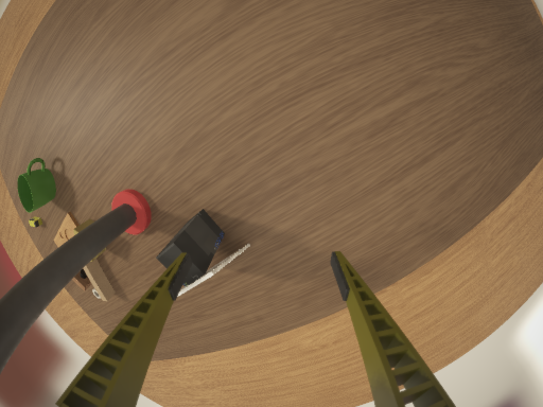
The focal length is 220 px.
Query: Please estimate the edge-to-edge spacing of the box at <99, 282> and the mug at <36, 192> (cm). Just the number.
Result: 15.4
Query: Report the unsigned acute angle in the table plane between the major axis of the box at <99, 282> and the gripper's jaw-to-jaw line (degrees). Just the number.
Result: 79
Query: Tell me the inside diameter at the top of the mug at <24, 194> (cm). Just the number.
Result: 9.5
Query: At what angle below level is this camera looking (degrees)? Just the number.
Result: 70
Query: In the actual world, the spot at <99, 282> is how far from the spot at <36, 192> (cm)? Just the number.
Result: 27.7
